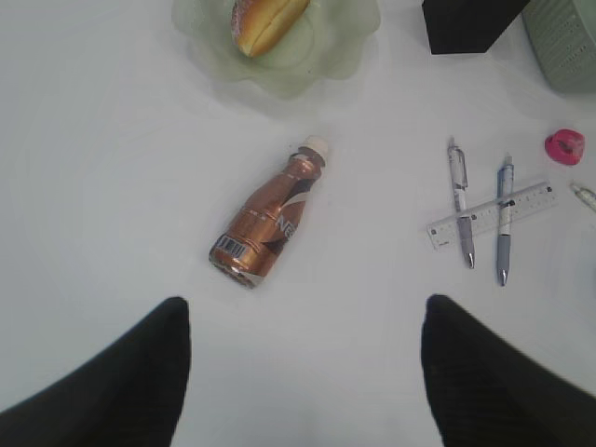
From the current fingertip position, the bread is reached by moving 1.7 inches left, 3.2 inches up and 16.2 inches forward.
